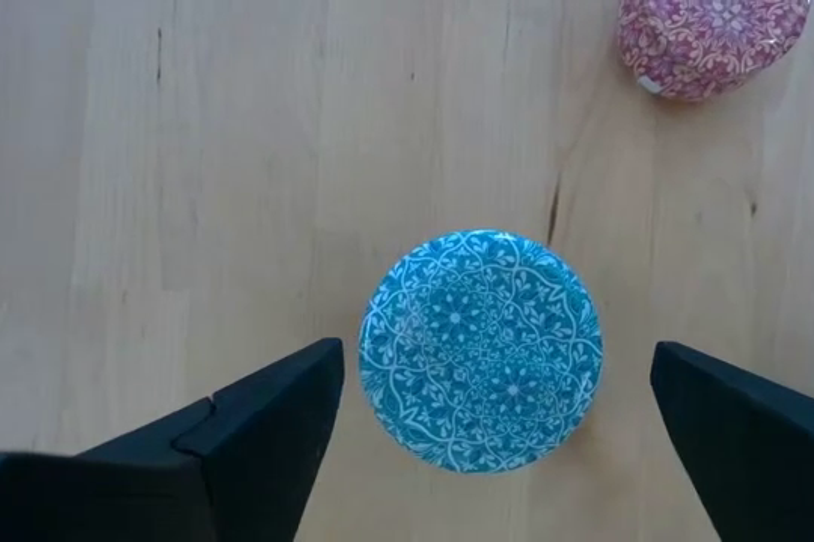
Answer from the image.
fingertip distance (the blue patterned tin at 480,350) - 1 centimeter
